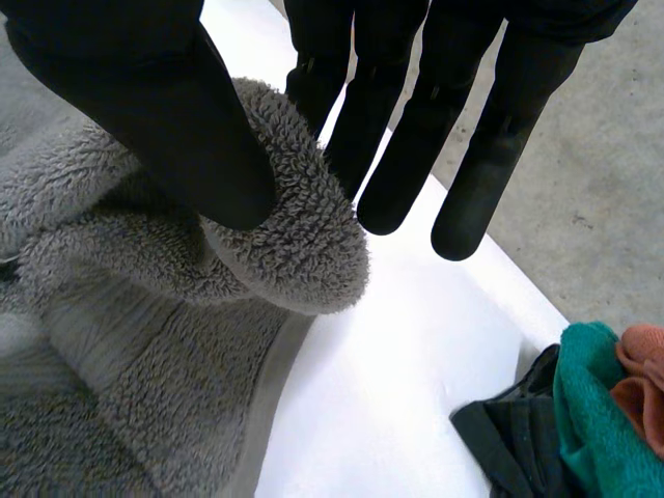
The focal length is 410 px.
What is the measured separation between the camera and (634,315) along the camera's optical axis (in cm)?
56.6

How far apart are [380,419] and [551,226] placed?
0.456 metres

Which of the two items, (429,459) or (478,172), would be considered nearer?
(478,172)

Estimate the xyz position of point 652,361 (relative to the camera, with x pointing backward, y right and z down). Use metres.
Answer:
(-0.271, 0.216, 0.078)

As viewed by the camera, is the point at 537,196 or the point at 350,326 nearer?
the point at 350,326

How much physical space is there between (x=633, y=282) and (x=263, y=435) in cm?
57.7

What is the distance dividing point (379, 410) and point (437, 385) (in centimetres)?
7.1

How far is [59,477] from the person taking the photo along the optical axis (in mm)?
139

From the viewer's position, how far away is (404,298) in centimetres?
35.5

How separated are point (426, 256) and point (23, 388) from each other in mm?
362

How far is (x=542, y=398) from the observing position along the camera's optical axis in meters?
0.270

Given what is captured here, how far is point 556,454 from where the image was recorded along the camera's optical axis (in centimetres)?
25.5

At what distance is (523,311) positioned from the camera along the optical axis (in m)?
0.509

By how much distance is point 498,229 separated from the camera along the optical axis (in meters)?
0.615

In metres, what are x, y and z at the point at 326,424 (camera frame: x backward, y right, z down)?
(-0.225, -0.001, 0.099)

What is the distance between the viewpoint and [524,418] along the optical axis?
0.266 meters

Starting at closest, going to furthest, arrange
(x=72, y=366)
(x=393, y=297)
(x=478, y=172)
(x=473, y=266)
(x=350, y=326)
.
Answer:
(x=478, y=172), (x=72, y=366), (x=350, y=326), (x=393, y=297), (x=473, y=266)

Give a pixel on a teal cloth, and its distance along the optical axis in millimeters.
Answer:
(590, 414), 257 millimeters
